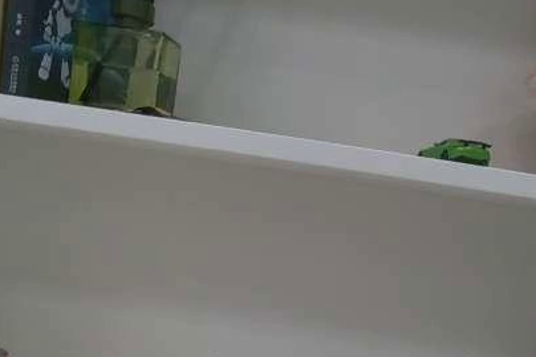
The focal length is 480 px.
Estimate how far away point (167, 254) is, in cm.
56.0
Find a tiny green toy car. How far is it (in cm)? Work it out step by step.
Position in the image: (469, 151)
Edge pixels: (430, 146), (489, 155)
Span in pixels = √((489 - 430)² + (155 - 146)²) = 60 px
Real span ≈ 4.8 cm
Distance = focal length × real span / span in pixels = 480 × 4.8 / 60 = 38.4 cm
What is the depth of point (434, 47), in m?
0.532
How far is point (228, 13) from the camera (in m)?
0.534
